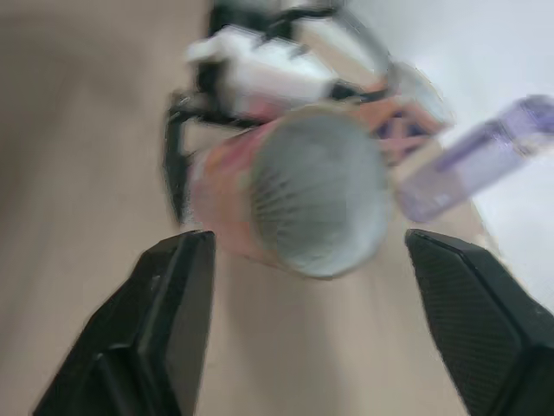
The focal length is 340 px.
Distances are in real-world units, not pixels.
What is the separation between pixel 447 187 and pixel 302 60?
0.343 meters

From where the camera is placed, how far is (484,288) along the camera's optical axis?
67 mm

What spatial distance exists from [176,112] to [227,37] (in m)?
0.060

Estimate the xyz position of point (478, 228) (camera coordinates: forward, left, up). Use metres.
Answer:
(0.588, -0.352, -0.033)

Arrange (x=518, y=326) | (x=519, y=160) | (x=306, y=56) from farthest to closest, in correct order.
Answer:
(x=519, y=160) → (x=306, y=56) → (x=518, y=326)

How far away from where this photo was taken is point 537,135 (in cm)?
35.4

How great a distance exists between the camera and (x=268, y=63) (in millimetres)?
139

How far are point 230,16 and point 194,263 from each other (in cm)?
15.9

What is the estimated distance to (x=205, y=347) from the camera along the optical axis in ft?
0.270

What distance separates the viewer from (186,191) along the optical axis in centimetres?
20.2

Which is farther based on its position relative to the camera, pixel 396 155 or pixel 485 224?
pixel 485 224

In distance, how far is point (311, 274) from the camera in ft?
0.370

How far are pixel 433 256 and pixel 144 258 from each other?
0.071 meters

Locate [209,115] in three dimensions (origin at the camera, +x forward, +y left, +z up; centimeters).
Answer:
(20.5, 4.1, 5.7)

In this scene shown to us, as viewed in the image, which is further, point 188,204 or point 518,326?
point 188,204

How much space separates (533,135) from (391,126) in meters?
0.208

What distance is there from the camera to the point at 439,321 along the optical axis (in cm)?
8.6

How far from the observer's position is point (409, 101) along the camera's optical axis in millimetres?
255

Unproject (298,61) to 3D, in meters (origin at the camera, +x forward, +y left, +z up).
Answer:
(0.148, -0.009, 0.065)

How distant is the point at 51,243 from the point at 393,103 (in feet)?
0.817

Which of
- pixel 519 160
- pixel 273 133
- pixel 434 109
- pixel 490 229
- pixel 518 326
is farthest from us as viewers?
pixel 490 229

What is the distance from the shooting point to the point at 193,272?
0.075 metres

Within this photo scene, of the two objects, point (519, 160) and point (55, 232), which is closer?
point (55, 232)
